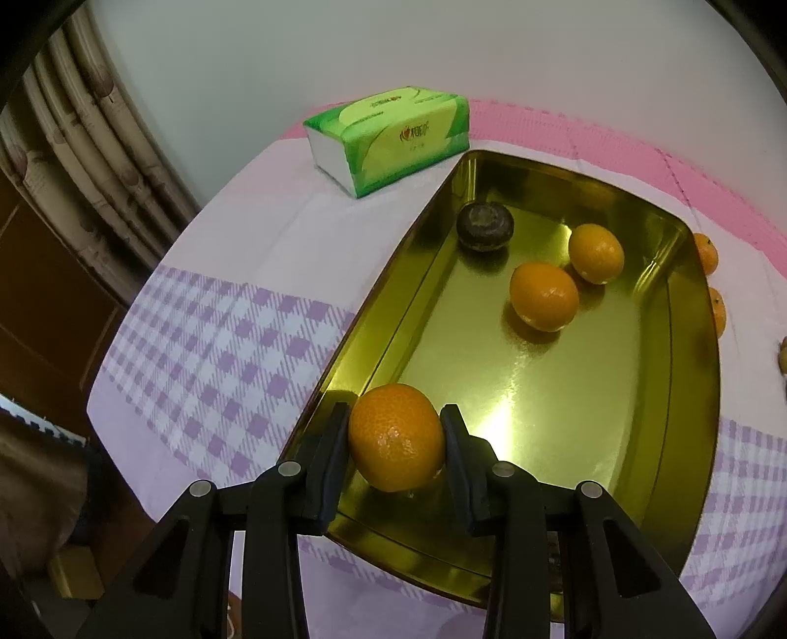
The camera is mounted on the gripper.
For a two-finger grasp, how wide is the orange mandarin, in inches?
1.3
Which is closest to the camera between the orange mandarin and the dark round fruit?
orange mandarin
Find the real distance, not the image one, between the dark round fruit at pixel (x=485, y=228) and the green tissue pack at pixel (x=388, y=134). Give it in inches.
4.6
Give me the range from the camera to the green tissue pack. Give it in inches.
8.1
